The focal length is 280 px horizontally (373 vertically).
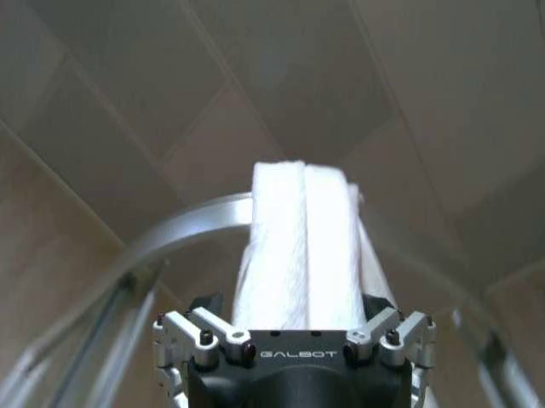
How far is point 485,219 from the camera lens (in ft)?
2.662

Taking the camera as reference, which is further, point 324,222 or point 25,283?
point 25,283

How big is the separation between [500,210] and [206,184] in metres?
0.854

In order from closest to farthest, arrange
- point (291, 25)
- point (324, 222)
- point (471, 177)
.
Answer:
point (324, 222) < point (291, 25) < point (471, 177)

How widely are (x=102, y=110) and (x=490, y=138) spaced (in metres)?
1.025

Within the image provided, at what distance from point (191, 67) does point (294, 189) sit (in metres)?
0.488

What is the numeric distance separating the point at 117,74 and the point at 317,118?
0.517 meters

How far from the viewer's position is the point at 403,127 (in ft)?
2.350

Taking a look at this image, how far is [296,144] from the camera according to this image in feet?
2.473

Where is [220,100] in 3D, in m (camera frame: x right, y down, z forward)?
(-0.138, -0.211, 0.718)

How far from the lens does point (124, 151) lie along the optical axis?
2.605 ft

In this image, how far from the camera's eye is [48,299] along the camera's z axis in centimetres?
72.5

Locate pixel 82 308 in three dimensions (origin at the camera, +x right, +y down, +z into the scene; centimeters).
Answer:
(-37.4, 14.6, 53.7)

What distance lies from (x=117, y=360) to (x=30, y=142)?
28.16 inches

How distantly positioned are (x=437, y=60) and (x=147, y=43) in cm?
69.1

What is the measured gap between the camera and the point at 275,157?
771mm

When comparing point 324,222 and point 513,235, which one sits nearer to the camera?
point 324,222

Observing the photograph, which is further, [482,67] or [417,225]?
[417,225]

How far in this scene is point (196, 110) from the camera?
0.731m

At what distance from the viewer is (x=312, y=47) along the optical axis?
65.2 centimetres

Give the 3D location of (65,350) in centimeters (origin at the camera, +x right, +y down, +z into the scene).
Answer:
(-43.9, 22.3, 57.9)

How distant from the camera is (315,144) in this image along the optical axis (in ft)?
2.462

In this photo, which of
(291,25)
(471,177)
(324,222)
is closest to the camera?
(324,222)
